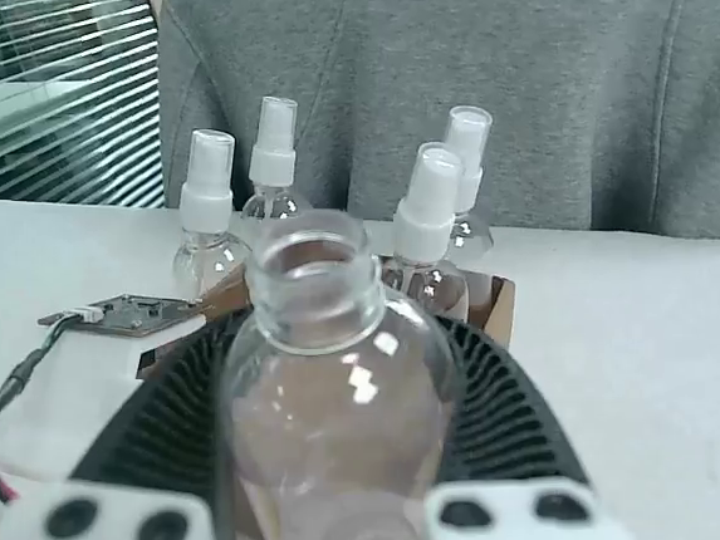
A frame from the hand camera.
Camera-to-point at [654, 264] range, in inches? Use a full sentence.

Looking through the camera, the point at [654, 264] is about 17.0 inches away.

How far is the point at [562, 499] to the point at [137, 480], in inches? Use a full sentence.

Measured in 3D, the distance from the point at [562, 499] to the point at [137, 480] is 2.3 inches.

Between the point at [459, 417] and the point at [562, 499], what's closest to the camera? Use a full sentence.

Depth-wise, of the point at [459, 417] and the point at [562, 499], the nearer is the point at [562, 499].

Is the point at [706, 436] or is the point at [58, 236] the farther one from the camera? Use a full sentence.

When the point at [706, 436] and the point at [58, 236] are compared by camera distance, the farther is the point at [58, 236].

Tell me the distance from the viewpoint to the point at [649, 299]. (Unit: inches) Use a full sentence.

From the lens, the point at [649, 299] is about 15.5 inches away.

